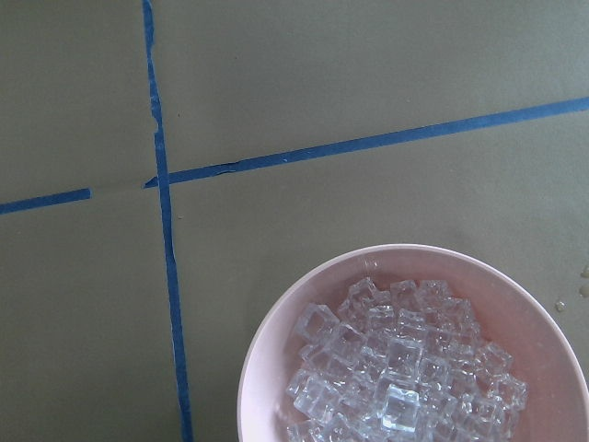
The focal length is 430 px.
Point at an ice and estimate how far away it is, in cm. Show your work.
Position in the image: (317, 319)
Edge pixels: (304, 337), (328, 307)
Span in the image = √((328 − 304)² + (337 − 307)²) = 38 px
True span ≈ 2.9 cm
Depth = focal length × true span / span in the image = 430 × 2.9 / 38 = 32.8 cm
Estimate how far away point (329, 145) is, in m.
0.373
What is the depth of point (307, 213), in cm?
36.9
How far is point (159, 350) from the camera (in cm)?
37.3
